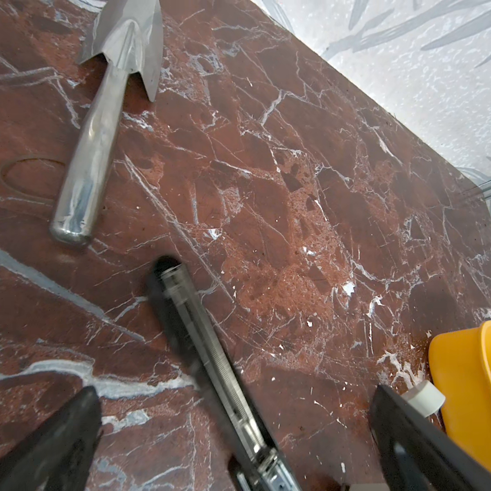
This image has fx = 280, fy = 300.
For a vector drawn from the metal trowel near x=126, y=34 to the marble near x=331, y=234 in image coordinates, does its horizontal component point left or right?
right

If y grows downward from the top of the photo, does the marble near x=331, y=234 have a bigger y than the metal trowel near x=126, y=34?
yes

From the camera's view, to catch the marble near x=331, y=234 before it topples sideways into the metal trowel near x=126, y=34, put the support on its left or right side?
left

